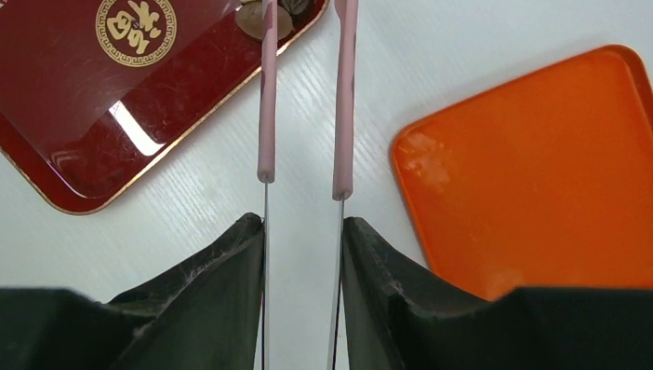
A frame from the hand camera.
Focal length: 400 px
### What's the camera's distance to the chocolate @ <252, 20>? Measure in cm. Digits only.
25.3

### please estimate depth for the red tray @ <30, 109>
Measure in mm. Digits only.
266

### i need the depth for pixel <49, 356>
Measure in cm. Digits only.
3.0

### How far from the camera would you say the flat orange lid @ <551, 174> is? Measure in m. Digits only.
0.291

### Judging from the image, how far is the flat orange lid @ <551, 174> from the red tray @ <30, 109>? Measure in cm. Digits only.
36.9

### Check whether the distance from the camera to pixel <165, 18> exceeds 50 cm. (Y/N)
N.

